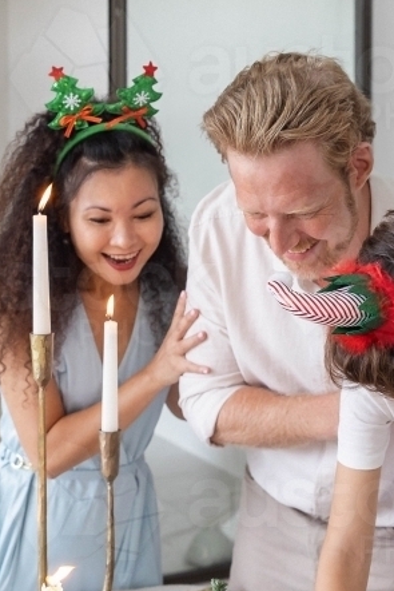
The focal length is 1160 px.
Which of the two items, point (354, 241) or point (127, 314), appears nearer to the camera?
point (354, 241)

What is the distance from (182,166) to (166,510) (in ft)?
3.32

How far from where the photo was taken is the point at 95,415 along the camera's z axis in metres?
1.93

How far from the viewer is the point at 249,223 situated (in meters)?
1.62

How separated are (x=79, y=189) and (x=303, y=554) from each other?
717mm

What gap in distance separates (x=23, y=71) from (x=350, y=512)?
191 centimetres

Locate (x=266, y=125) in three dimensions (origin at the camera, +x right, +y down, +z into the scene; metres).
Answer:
(0.09, -0.22, 1.54)

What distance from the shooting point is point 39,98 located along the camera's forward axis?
299 cm

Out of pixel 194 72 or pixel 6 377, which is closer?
pixel 6 377

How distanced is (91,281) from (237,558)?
0.56 m

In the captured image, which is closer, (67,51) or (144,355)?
(144,355)

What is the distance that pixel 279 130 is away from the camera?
1.53 meters

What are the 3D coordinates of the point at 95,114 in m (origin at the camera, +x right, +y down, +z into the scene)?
(-0.17, -0.30, 1.96)

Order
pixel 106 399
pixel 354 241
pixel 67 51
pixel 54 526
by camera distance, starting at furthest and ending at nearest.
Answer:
pixel 67 51 > pixel 54 526 > pixel 354 241 > pixel 106 399

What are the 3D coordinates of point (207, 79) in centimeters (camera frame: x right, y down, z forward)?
(3, -61, 334)

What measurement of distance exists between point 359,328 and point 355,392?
25cm

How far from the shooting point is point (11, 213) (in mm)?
2047

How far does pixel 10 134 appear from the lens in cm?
303

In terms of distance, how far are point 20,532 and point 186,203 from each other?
1419 mm

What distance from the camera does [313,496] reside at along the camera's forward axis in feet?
6.23

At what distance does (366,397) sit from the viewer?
140 centimetres

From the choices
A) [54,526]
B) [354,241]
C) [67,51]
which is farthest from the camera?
[67,51]

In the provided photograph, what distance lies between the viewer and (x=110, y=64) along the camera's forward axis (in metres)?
3.16
